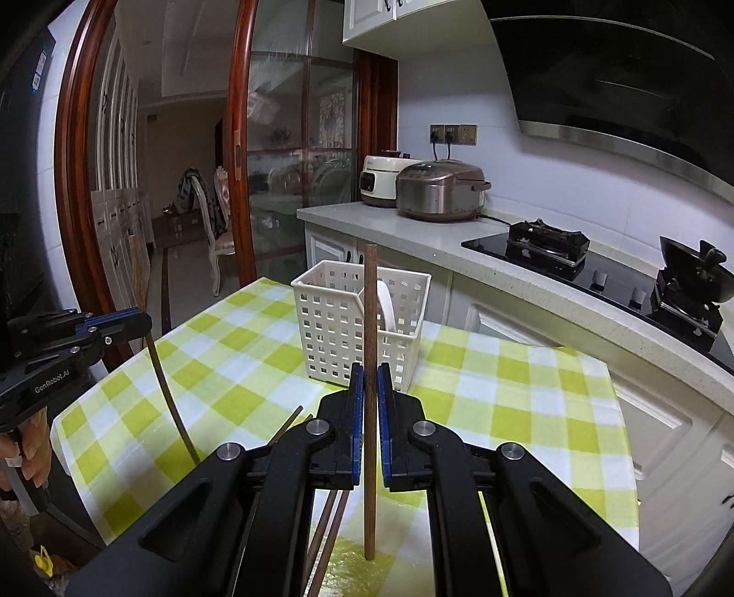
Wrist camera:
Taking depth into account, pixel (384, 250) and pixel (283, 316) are thirty-nine centimetres apart.
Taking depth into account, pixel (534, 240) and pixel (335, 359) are sixty-two centimetres apart.
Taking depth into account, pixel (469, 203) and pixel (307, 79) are ninety-nine centimetres apart.
